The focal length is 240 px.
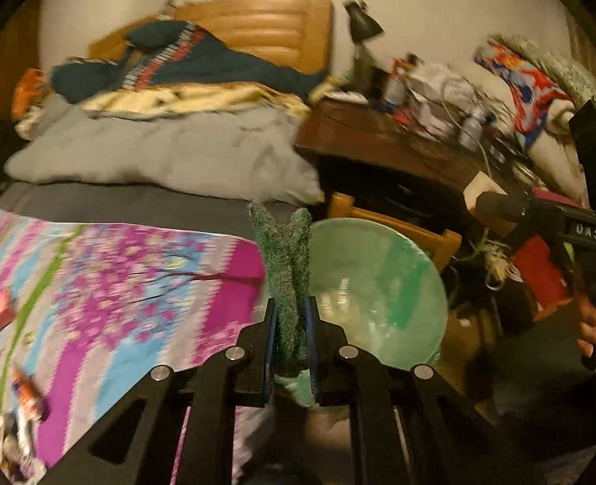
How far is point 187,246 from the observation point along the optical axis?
368 millimetres

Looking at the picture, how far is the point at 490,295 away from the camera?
2.262 ft

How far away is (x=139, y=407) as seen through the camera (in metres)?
0.05

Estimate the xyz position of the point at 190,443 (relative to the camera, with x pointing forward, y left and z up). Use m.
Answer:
(0.036, 0.024, -0.045)

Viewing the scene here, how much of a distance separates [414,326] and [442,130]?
0.59 m

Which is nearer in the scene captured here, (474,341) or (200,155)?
(200,155)

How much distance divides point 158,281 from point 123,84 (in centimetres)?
75.1

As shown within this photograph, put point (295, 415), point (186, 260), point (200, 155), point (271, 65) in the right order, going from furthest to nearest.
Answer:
point (271, 65)
point (200, 155)
point (186, 260)
point (295, 415)

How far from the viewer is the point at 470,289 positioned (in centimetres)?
68.7

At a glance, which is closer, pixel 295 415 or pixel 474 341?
pixel 295 415

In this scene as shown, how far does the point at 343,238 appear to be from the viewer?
1.256ft

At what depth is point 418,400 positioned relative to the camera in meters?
0.05

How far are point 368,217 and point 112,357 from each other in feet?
1.50

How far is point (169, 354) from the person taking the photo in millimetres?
246

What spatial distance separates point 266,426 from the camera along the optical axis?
0.23 metres

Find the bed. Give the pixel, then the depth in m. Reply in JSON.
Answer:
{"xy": [104, 272], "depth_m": 0.315}

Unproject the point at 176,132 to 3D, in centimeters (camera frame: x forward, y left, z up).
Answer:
(46.6, 27.8, 25.4)

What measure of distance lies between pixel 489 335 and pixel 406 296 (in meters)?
0.81
